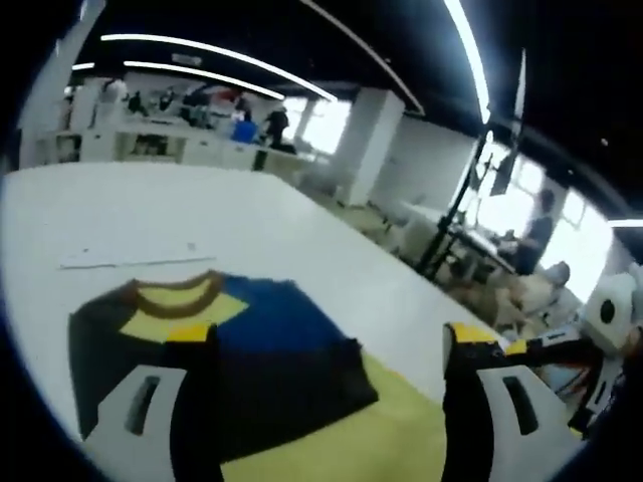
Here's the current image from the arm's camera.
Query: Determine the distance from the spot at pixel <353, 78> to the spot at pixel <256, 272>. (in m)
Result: 4.87 m
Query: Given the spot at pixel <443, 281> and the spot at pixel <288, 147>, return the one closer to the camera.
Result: the spot at pixel <443, 281>
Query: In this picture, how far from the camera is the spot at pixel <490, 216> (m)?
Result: 2.88 m
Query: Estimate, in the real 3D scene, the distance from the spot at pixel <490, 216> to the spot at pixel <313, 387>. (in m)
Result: 3.89 m
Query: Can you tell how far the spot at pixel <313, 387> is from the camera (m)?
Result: 0.18 m
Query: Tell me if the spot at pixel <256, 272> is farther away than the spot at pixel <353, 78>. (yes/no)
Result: no
